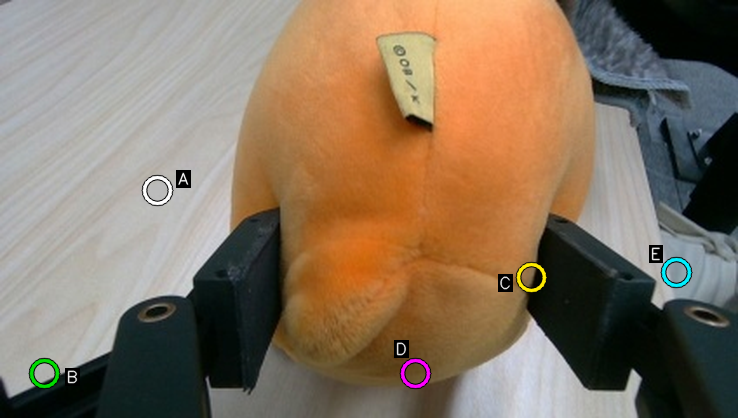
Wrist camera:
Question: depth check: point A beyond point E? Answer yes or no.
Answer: no

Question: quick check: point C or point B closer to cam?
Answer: point C

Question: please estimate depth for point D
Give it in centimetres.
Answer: 7.7

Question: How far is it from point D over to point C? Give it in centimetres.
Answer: 3.3

